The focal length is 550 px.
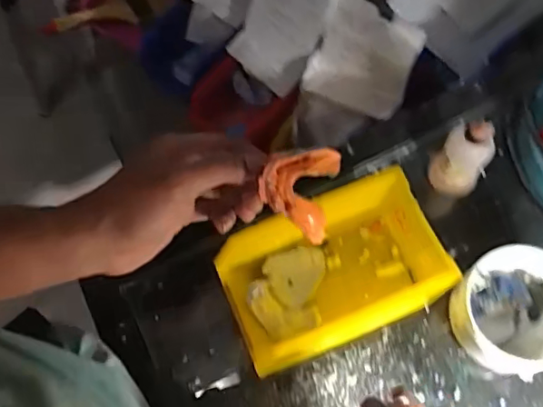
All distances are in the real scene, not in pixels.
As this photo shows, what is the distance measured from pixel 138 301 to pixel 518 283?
0.34 m

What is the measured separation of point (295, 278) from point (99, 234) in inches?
7.77

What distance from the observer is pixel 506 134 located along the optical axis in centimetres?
53.4

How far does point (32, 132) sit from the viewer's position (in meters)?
1.53

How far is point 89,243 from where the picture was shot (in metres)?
0.34

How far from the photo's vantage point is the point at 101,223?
0.34m

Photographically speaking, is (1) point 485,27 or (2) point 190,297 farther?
(1) point 485,27

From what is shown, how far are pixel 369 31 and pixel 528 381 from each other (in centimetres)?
37.7

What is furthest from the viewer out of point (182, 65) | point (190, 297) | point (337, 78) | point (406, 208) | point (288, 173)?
point (182, 65)

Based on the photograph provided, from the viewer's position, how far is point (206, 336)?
485 millimetres

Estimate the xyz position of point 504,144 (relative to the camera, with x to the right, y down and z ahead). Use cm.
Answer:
(22.8, -5.7, 53.5)

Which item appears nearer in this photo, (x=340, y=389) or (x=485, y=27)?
(x=340, y=389)

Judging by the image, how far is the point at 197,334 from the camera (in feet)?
1.59

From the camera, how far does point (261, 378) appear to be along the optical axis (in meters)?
0.47

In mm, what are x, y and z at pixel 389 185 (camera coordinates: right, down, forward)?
(96, -14, 448)

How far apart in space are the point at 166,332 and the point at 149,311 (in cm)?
2.6

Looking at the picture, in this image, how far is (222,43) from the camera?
2.375 feet

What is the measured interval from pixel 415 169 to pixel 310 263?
15.7 centimetres

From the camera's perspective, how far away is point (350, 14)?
595 millimetres

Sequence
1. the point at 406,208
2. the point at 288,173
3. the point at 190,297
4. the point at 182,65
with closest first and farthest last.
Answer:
the point at 288,173 → the point at 406,208 → the point at 190,297 → the point at 182,65

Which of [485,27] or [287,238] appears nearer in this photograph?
[287,238]

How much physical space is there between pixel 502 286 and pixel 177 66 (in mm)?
531

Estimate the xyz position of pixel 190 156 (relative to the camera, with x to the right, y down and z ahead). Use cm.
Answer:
(-5.5, -3.2, 36.9)
